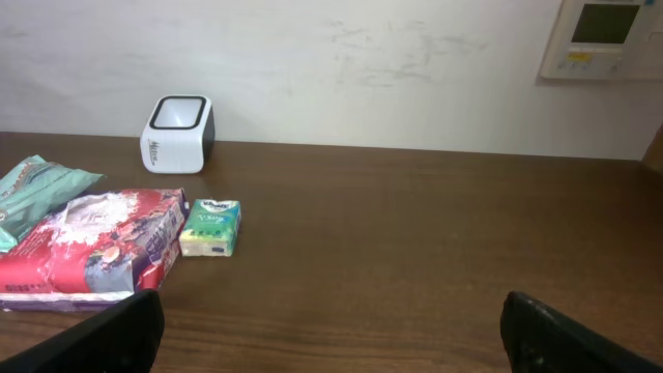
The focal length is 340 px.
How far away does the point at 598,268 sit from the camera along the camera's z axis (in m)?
0.37

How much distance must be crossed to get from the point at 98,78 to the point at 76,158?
15.1 centimetres

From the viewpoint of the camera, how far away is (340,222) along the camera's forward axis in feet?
1.39

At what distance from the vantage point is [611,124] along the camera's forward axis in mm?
611

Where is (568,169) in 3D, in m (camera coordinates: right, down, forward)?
(0.429, -0.028, 0.596)

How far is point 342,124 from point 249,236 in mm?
310

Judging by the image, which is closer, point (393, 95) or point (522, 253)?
point (522, 253)

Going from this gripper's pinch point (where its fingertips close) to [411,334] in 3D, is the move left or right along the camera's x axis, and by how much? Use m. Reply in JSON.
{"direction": "right", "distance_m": 0.071}

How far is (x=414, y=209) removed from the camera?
0.46 metres

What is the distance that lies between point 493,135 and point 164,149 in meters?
0.57

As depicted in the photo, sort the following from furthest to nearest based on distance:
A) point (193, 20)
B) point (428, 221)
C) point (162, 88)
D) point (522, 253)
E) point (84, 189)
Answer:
point (162, 88), point (193, 20), point (428, 221), point (522, 253), point (84, 189)

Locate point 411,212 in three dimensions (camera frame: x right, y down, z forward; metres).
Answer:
(0.111, 0.037, 0.447)

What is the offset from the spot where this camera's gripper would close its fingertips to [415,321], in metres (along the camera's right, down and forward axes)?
(0.078, 0.086, 0.201)

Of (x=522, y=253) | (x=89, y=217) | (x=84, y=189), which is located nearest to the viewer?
(x=89, y=217)

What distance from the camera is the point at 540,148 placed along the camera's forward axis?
636mm

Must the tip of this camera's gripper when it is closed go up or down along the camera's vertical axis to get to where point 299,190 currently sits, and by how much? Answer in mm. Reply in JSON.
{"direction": "up", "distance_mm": 28}

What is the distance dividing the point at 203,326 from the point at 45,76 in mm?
594

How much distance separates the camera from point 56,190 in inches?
12.80

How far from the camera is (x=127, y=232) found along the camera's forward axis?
293 mm

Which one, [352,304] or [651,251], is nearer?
[352,304]

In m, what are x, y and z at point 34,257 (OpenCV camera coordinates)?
(-0.237, 0.058, 0.269)

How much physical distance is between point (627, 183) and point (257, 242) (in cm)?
61.2

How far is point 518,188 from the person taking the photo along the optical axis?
0.52m

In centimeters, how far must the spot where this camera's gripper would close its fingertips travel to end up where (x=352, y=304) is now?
23.0

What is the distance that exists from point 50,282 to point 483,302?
0.37 m

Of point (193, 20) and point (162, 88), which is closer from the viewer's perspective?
point (193, 20)

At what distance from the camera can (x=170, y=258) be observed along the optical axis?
32.0 cm
